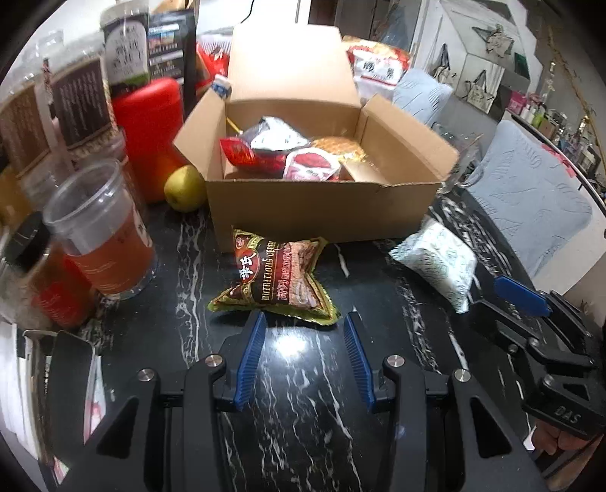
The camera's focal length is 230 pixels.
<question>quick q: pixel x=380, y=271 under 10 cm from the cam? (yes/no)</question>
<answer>no</answer>
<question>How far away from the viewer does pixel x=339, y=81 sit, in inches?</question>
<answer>approx. 13.0 in</answer>
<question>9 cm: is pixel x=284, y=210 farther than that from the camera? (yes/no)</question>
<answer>yes</answer>
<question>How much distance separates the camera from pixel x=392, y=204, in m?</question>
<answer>approx. 0.209 m</answer>
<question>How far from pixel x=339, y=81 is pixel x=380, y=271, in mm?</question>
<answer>approx. 345 mm</answer>
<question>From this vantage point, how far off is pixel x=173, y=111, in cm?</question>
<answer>approx. 19.7 cm</answer>
